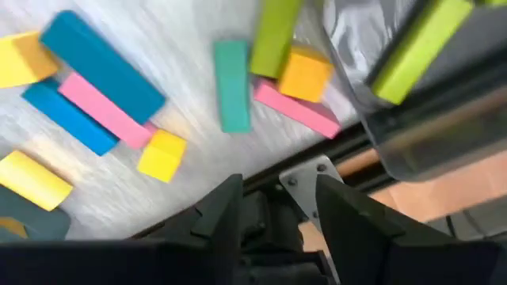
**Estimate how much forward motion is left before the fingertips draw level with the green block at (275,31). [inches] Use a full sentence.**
To be level with the green block at (275,31), the gripper must still advance 4.0 in.

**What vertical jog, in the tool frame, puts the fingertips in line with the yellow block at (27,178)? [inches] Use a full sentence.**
The up/down offset of the yellow block at (27,178) from the tool axis, in the gripper's frame, is 2.4 in down.

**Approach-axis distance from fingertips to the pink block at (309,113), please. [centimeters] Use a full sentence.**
The forward offset of the pink block at (309,113) from the gripper's fingertips along the tool axis is 10.8 cm.

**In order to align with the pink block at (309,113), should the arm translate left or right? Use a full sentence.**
From the hand's current position, the pink block at (309,113) is to the right.

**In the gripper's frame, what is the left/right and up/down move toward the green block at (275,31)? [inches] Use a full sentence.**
The sideways and vertical offset from the gripper's axis to the green block at (275,31) is 0.2 in right and 2.6 in up.

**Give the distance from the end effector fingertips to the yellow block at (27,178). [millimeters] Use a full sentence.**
From the end effector fingertips to the yellow block at (27,178) it is 263 mm.

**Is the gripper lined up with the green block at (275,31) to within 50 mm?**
No.

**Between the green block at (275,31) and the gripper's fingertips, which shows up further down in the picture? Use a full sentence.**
The gripper's fingertips are further down in the picture.

